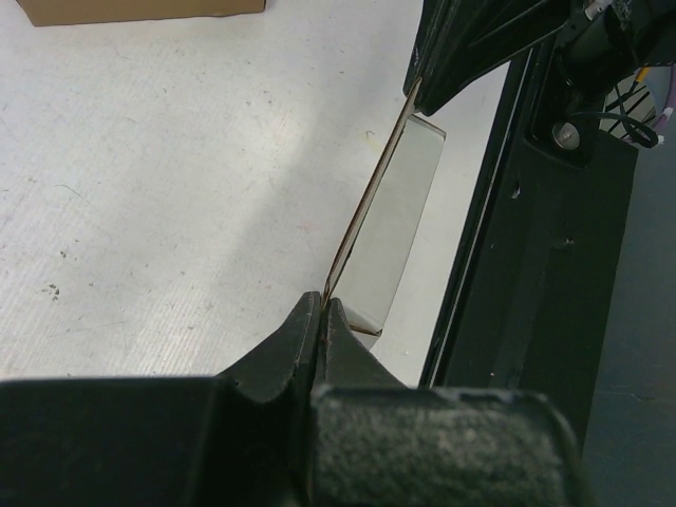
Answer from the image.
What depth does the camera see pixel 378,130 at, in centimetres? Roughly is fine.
36 centimetres
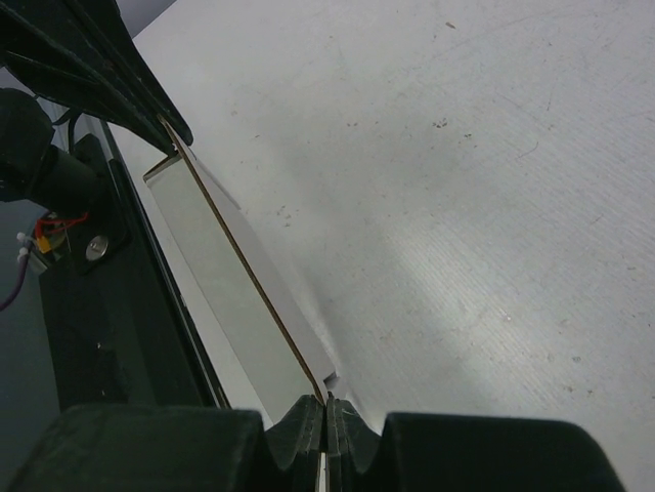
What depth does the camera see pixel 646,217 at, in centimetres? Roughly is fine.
25 centimetres
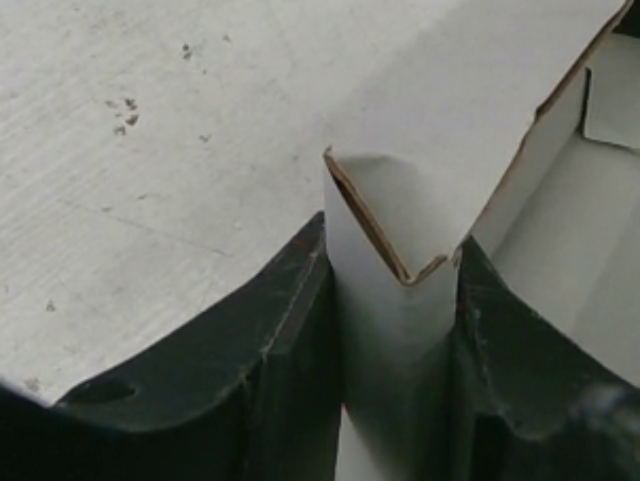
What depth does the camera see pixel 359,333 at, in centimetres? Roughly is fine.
9 centimetres
